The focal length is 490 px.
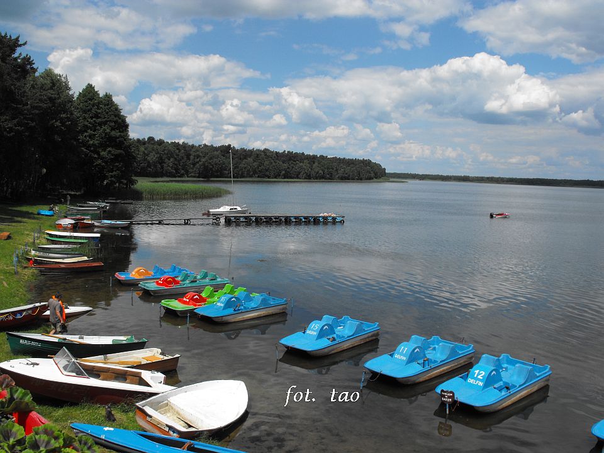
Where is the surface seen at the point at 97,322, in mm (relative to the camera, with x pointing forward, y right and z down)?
(24344, -10096, 4745)

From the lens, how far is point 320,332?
22281 millimetres

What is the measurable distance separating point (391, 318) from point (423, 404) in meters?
10.1

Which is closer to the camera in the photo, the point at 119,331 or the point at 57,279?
the point at 119,331

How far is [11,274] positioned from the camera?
98.2ft

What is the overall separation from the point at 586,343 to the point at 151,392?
70.6 ft

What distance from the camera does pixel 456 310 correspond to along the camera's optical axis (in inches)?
1173

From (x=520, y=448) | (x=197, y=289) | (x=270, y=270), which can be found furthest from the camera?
(x=270, y=270)

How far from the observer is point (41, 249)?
37.6 m

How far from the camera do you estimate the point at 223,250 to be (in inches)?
1855

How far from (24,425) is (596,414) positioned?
1830 centimetres

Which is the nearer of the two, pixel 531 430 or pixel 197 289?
pixel 531 430

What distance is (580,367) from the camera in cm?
2209

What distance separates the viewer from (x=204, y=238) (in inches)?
2130

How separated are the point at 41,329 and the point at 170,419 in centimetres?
1106

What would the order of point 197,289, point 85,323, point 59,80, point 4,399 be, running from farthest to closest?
point 59,80 → point 197,289 → point 85,323 → point 4,399

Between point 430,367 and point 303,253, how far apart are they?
2797 centimetres

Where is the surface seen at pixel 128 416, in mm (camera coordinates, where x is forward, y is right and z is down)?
(14766, -5218, 5690)

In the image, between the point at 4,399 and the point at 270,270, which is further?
the point at 270,270

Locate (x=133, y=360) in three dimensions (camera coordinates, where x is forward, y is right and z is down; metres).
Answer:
(17.92, -6.13, 4.89)

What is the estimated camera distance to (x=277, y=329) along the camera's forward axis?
82.6 ft

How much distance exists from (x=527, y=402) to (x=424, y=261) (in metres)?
27.3

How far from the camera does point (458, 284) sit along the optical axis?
1441 inches
